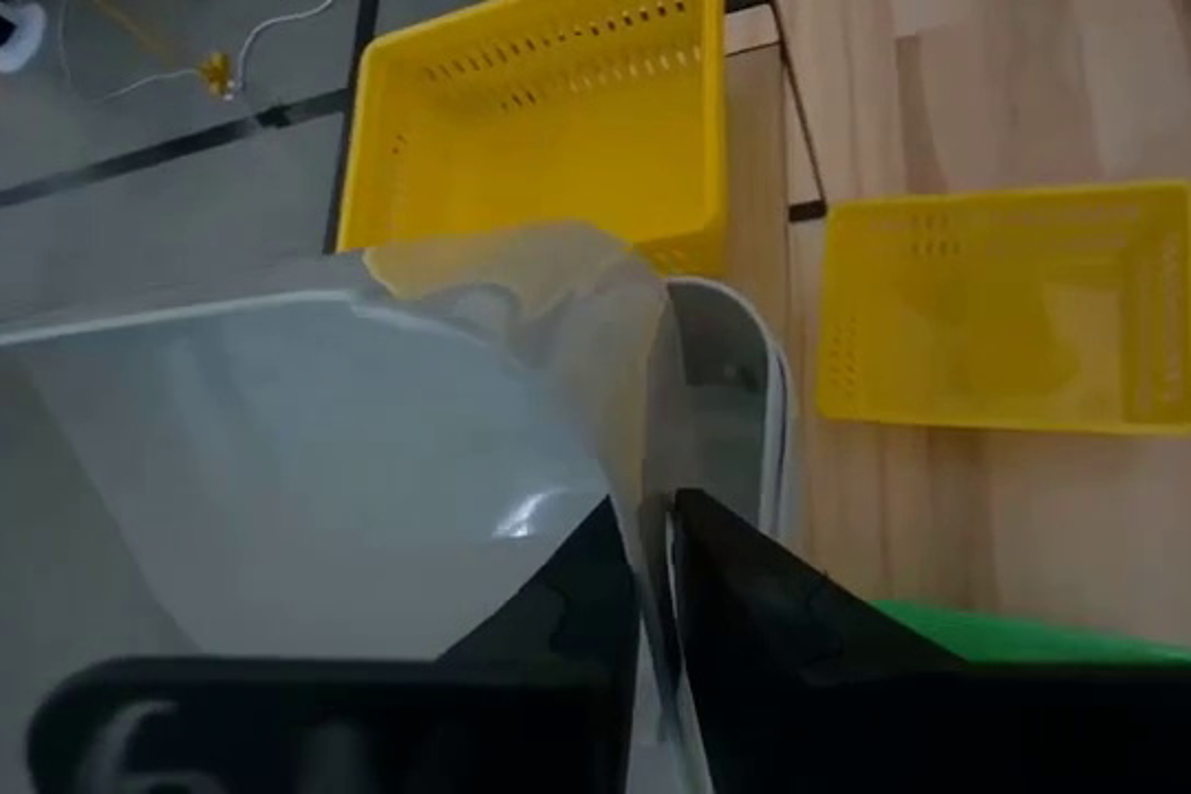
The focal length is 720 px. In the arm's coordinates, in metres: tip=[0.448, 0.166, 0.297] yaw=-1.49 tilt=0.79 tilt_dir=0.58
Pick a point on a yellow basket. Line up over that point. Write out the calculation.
Yellow basket: at (1017, 316)
Going straight down, the gripper lands at: (879, 606)
Gap right in the picture ≈ 0.085 m
Gap up in the picture ≈ 0.141 m
Picture right, in the arm's axes = (cos(yaw), sin(yaw)) = (cos(-1.49), sin(-1.49)) = (0.081, -0.997)
Picture up, in the arm's axes = (-sin(yaw), cos(yaw)) = (0.997, 0.081)
Move = gap right × picture right + gap up × picture up = 0.085 × (0.081, -0.997) + 0.141 × (0.997, 0.081) = (0.147, -0.073) m
Goal = tip + move = (0.448, 0.166) + (0.147, -0.073) = (0.595, 0.093) m
Distance to move = √(0.147² + (-0.073)²) = 0.164 m
Already lined up (within 0.02 m)? 0.164 ≥ 0.02, so no
